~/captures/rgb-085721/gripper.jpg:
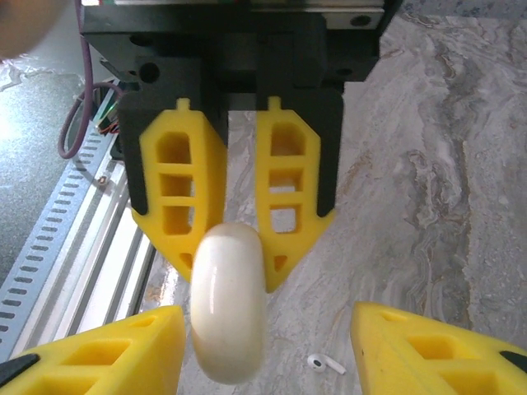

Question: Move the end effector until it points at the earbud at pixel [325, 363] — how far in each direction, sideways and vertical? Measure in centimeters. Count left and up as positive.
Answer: (-5.1, -16.8)

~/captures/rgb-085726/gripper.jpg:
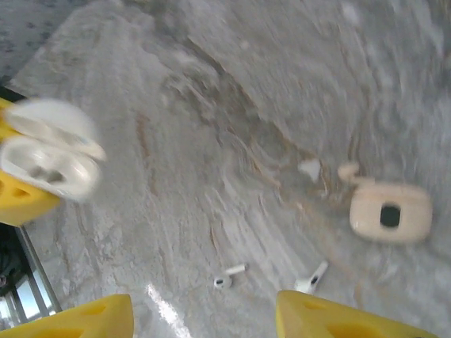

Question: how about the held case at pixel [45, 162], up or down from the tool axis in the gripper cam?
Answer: up

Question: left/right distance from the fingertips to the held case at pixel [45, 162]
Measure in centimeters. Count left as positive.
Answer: 7.3

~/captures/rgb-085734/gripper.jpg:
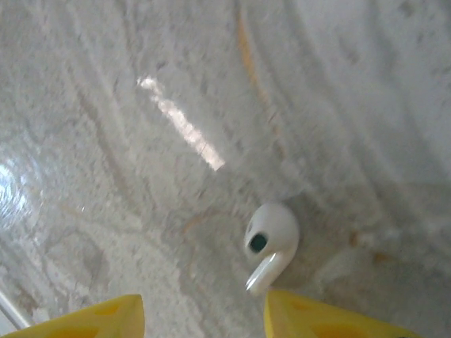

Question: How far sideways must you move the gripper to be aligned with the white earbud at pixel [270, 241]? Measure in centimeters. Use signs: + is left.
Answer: -1.8

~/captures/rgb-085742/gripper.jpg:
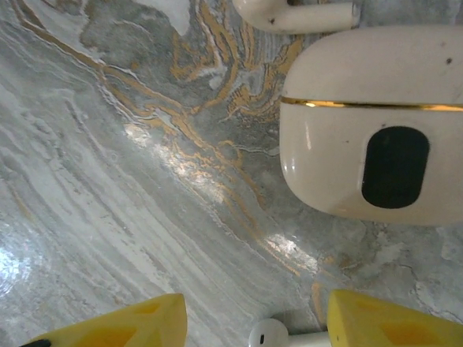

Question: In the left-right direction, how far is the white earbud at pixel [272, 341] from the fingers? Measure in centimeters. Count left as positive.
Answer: -0.6

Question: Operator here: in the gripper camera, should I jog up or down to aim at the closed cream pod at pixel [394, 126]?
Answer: up

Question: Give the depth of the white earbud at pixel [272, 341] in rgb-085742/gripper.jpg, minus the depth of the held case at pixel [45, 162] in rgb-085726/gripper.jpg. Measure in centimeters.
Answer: -3.0

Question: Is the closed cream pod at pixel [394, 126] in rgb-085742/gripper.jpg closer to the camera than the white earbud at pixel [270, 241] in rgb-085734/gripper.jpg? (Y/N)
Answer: Y

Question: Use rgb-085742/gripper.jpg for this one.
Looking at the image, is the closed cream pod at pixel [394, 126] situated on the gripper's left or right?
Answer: right

